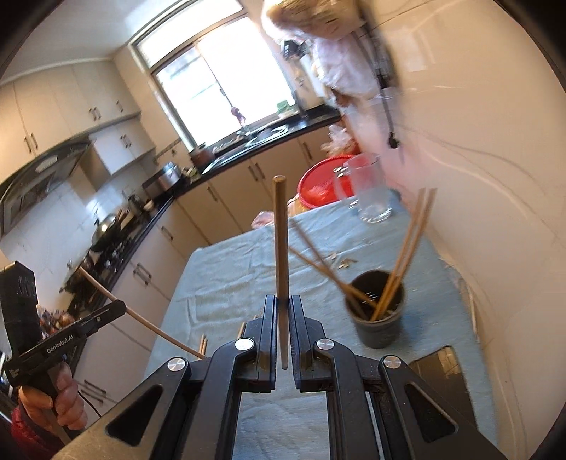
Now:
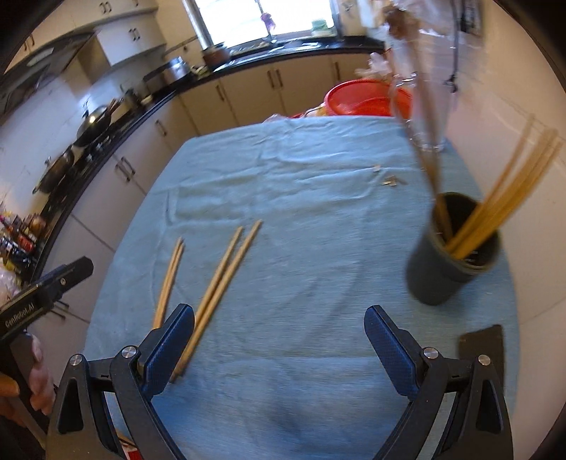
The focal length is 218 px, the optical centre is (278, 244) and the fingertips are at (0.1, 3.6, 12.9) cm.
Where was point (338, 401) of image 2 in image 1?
[320, 423]
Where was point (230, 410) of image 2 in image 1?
[250, 440]
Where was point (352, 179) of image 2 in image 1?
[316, 270]
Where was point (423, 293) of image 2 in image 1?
[369, 342]
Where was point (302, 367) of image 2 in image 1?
[293, 404]
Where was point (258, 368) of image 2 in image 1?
[266, 410]
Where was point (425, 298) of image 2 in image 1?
[372, 345]
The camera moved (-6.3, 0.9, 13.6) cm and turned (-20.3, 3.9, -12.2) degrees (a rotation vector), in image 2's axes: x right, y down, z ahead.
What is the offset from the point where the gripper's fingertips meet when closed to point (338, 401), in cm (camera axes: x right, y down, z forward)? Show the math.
Match in image 1: (320, 423)
Lens distortion: too large to triangulate
Depth by eye ~ 16.8 cm
Right of the camera ~ 5.9 cm
Down from the camera ~ 15.5 cm
Offset = (right, down, depth) - fingertips = (5.9, 15.5, 16.8) - (0.1, 3.6, 12.9) = (5.8, 11.9, 3.9) cm
Between the fingers? no
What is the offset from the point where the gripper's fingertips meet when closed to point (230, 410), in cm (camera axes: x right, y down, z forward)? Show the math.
Match in image 1: (250, 440)
Lens distortion: too large to triangulate
Depth by eye ~ 18.2 cm
Right of the camera ~ -5.2 cm
Down from the camera ~ 18.0 cm
Offset = (right, down, depth) - fingertips = (-5.2, 18.0, 18.2) - (0.1, 3.6, 12.9) = (-5.3, 14.4, 5.3) cm
Between the fingers? no
